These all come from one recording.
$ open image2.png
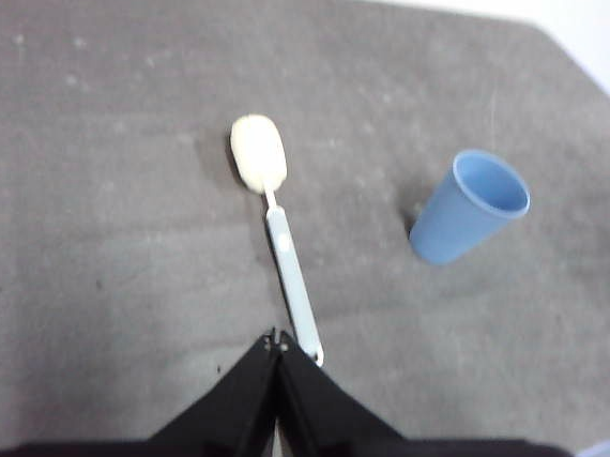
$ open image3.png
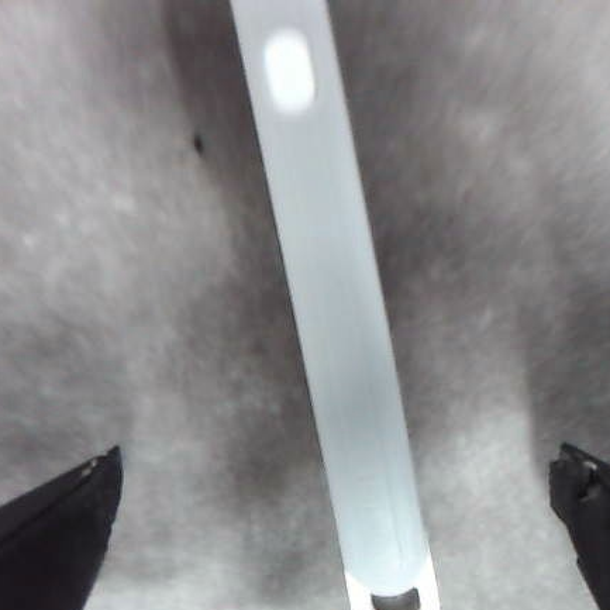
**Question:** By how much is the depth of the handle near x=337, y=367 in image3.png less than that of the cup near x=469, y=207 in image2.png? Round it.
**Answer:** 12 inches

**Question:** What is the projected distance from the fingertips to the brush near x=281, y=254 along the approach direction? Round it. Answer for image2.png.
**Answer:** Approx. 13 inches

